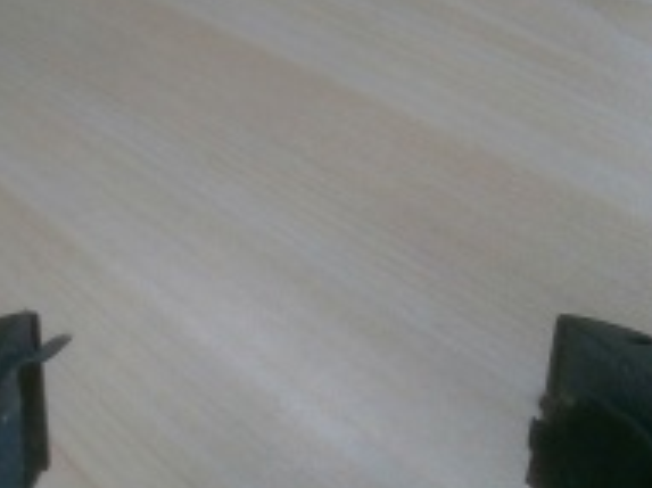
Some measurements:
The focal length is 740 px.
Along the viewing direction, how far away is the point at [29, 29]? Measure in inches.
About 9.4 inches from the camera.
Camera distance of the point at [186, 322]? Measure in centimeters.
16.3 centimeters.
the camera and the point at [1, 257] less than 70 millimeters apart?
No
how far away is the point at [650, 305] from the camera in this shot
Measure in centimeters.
Looks like 16.1 centimeters.
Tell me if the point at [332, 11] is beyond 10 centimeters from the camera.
Yes
